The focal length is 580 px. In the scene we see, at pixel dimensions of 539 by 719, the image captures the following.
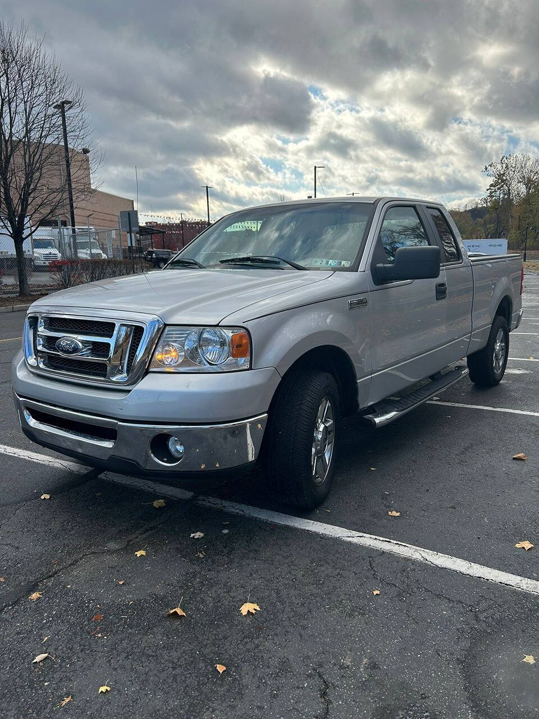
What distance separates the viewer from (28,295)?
1970 centimetres

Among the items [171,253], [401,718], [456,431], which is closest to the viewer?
[401,718]

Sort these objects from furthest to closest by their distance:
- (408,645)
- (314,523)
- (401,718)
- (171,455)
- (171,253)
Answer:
(171,253)
(314,523)
(171,455)
(408,645)
(401,718)

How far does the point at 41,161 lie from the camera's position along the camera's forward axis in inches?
709

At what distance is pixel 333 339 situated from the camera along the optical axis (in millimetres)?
3547

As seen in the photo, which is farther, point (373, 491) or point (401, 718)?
point (373, 491)

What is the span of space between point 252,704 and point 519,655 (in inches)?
43.0

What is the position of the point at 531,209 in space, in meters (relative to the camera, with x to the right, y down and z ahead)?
(22.73, -12.96, 50.62)

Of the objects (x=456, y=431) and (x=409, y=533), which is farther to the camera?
(x=456, y=431)

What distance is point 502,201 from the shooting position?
5425 cm

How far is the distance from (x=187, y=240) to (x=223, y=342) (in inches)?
2026

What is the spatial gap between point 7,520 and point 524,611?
2901 millimetres

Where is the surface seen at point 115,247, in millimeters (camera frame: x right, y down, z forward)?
(-8847, -6421, 33688)

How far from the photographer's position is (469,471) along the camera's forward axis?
430 centimetres

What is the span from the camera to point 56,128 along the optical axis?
1856 centimetres

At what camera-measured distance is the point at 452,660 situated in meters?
2.32

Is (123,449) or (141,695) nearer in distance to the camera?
(141,695)

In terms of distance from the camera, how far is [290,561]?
10.0ft

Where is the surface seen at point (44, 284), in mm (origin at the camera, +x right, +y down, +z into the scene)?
(-8737, -2912, 22719)

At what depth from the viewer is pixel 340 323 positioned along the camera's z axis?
3625mm

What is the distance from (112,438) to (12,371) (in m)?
1.16

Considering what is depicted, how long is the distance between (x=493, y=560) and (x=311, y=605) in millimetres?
1054

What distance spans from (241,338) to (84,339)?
0.89m
